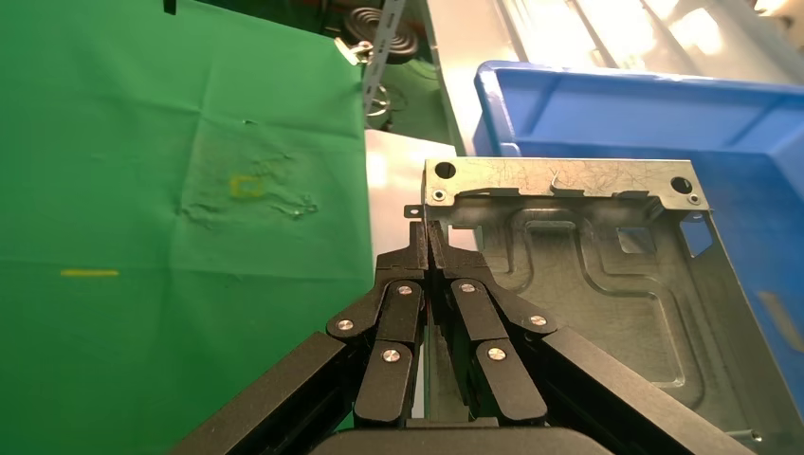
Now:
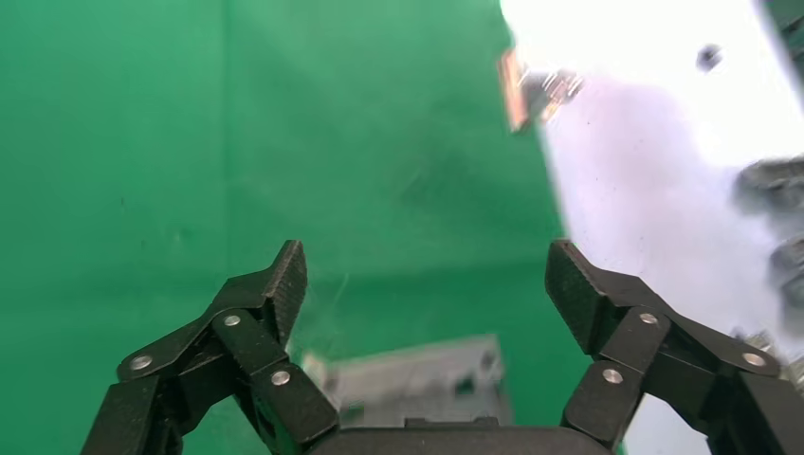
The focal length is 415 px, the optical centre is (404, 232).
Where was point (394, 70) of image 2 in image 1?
[250, 347]
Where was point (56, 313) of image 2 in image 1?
out of view
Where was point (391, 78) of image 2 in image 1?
[246, 353]
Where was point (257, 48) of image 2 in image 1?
[145, 330]
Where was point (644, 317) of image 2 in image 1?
on the gripper
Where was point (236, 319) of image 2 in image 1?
on the gripper
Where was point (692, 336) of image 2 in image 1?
on the gripper
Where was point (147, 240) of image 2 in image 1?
out of view
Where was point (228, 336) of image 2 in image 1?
on the gripper
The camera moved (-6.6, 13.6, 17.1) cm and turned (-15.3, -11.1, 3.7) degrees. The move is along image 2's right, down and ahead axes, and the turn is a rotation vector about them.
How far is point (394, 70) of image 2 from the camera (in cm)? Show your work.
Match in image 1: (250, 347)
Lens distortion: small
Corrected for the turn = (250, 347) rotated by (15.3, 11.1, -3.7) degrees = (344, 237)
Shift in y = 237 - 70 = 167 px
Pixels from centre = 237 - 232 = 5 px
Depth = (focal length * move down - pixels from centre * move ahead) / shift = (415 * 13.6 - 5 * 17.1) / 167 = (5644 - 85.5) / 167 = 5558.5 / 167 = 33.3 cm
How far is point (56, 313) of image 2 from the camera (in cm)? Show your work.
Match in image 1: out of view, so can't triangulate
Estimated depth ~ 24.9 cm
